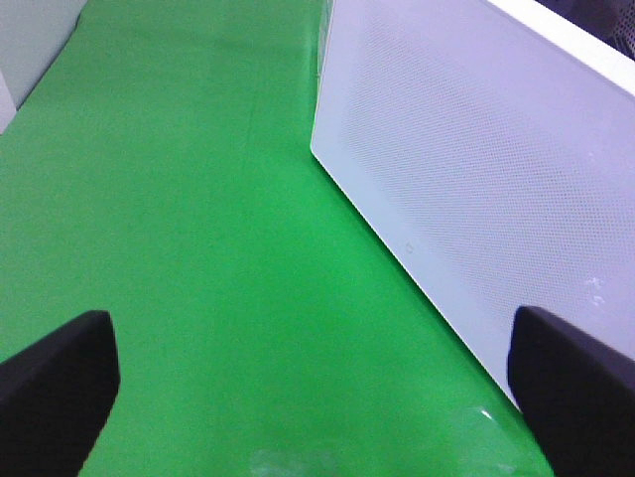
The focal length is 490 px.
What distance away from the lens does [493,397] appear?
0.38 meters

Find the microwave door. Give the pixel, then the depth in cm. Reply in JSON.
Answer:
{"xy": [476, 169], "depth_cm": 33.2}

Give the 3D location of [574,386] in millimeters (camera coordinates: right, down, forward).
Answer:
(50, 33, 96)

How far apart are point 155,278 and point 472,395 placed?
0.899 feet

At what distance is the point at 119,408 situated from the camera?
349 mm

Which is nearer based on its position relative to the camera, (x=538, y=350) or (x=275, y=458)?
(x=538, y=350)

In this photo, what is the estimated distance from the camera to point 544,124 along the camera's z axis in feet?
0.91

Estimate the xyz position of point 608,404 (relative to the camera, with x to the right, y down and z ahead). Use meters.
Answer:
(0.051, 0.033, 0.086)

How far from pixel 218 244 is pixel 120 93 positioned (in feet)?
0.87

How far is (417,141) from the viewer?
0.38 meters

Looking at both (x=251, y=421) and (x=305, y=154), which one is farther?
(x=305, y=154)

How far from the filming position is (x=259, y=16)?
29.08 inches

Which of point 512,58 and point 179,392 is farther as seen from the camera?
point 179,392

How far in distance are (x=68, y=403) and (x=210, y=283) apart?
32.7cm

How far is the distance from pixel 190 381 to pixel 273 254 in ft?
0.43

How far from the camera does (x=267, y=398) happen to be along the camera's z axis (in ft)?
1.18

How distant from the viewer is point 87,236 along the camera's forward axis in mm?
447

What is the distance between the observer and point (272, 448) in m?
0.34
